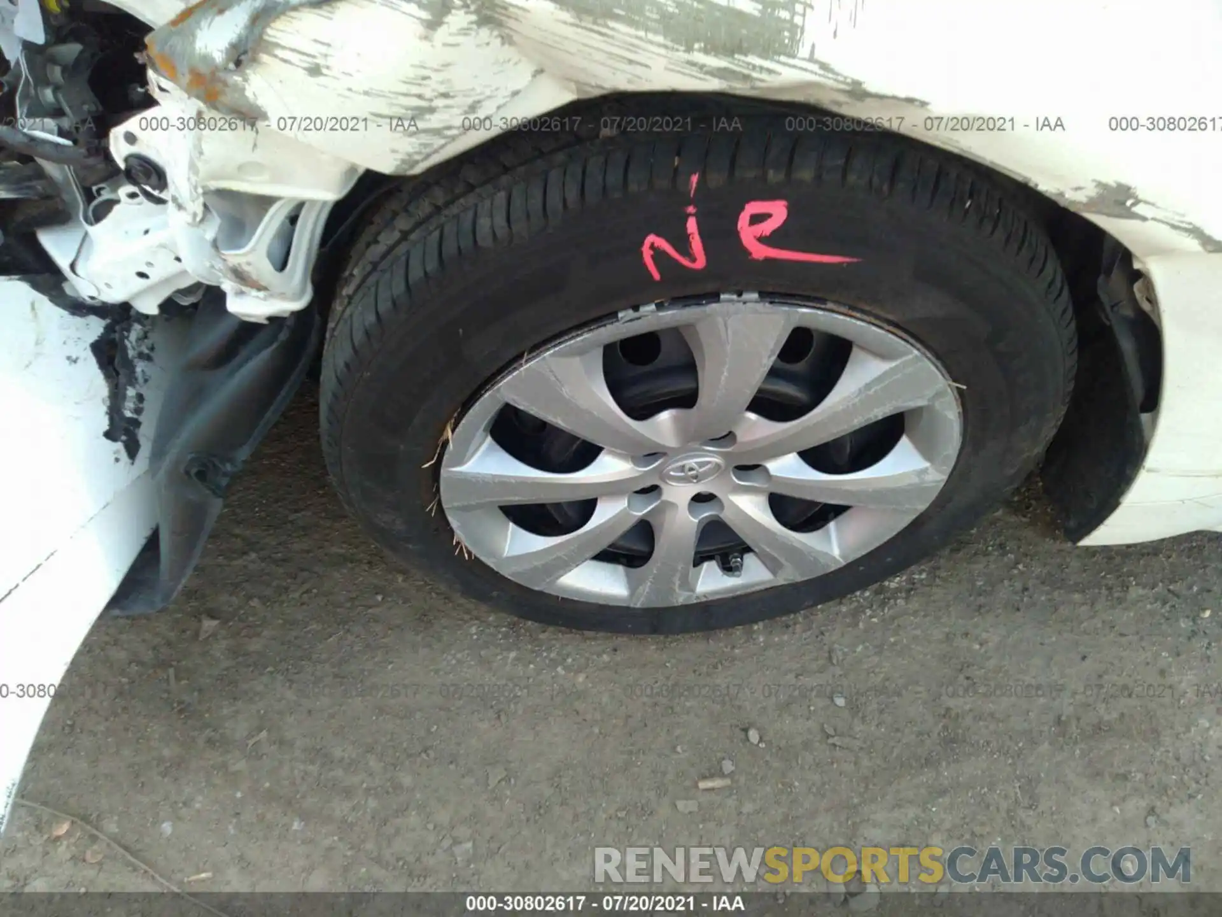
what length is the silver alloy wheel at x=701, y=458
Reply in plain English.
Answer: In real life, the silver alloy wheel at x=701, y=458 is about 17.4 in long.
Okay, and how long is the black tire at x=584, y=265? Reply in plain English.
Answer: The real-world length of the black tire at x=584, y=265 comes to approximately 21.2 in.
Need the wheel spoke at x=844, y=406's length. Reply in plain English.
Answer: The estimate for the length of the wheel spoke at x=844, y=406 is 6.8 in.
